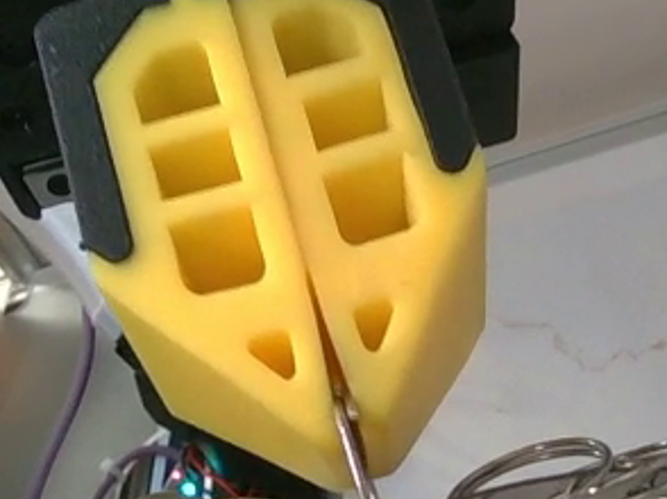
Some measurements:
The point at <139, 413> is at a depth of 0.61 metres.
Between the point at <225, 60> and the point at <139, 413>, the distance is 0.53 metres.
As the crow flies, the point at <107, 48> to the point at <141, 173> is 0.02 metres.
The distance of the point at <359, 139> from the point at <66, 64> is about 0.04 metres.
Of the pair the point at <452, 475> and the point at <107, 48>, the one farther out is the point at <452, 475>.
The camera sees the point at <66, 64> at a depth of 0.12 metres.
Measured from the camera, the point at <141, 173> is 0.11 metres away.
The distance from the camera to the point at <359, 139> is 0.11 metres.
